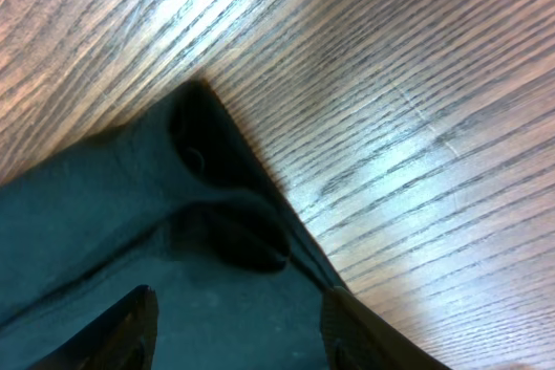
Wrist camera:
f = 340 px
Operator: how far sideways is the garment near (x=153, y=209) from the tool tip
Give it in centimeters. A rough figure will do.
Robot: 4 cm left.
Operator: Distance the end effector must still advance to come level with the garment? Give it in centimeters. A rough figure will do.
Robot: 6 cm.
